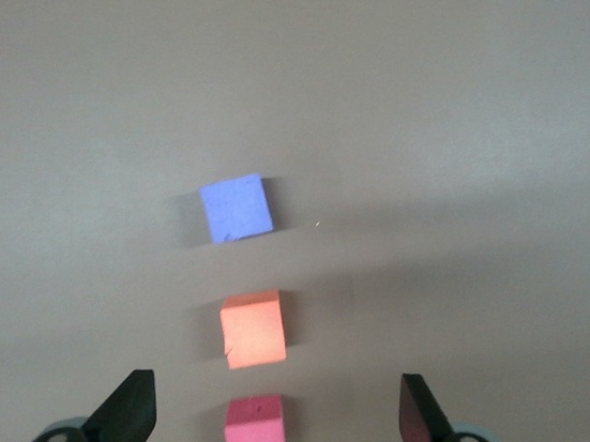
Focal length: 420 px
Determine the axial distance between the fingertips and the red-pink cube near (255, 432).
[A] 0.256 m
[B] 0.545 m
Answer: A
Determine the axial distance between the fingertips and the orange block.
[A] 1.025 m
[B] 0.511 m
[C] 0.255 m
[D] 2.055 m
Answer: C
Determine the axial distance between the fingertips and the purple-blue cube near (236, 208).
[A] 0.476 m
[B] 0.257 m
Answer: B
